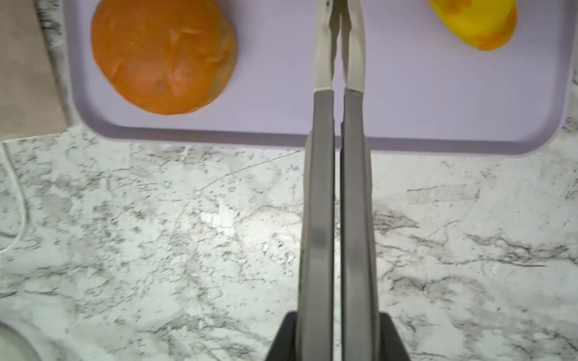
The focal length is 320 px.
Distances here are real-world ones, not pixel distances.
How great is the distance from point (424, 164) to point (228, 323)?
0.223 meters

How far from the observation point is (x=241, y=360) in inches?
12.82

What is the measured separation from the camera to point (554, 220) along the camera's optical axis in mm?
230

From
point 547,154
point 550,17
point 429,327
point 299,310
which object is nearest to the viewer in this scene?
point 299,310

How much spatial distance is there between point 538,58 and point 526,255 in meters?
0.149

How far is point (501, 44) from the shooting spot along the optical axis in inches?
7.52

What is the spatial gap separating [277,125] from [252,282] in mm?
134

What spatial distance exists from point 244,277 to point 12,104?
8.41 inches

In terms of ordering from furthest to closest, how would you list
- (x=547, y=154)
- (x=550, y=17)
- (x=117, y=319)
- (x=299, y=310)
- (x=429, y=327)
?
(x=117, y=319) → (x=429, y=327) → (x=547, y=154) → (x=550, y=17) → (x=299, y=310)

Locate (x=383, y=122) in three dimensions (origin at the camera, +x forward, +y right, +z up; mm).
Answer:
(239, 75, 43)

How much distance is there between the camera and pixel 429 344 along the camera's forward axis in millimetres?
280

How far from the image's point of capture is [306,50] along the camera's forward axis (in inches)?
9.44

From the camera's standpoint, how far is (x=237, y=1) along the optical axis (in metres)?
0.243

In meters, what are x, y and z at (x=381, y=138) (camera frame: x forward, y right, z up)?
(0.243, 0.074, 0.031)

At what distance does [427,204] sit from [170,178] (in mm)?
219

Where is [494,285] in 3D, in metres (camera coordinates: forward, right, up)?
(0.254, 0.176, -0.084)

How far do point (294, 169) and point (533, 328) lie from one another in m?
0.244

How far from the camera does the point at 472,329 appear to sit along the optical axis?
26.8 cm

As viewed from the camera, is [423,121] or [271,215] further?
[271,215]

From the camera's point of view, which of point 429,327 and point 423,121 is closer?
point 423,121

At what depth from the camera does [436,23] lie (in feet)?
0.700

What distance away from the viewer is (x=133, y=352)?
0.350 meters

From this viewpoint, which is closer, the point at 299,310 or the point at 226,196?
the point at 299,310
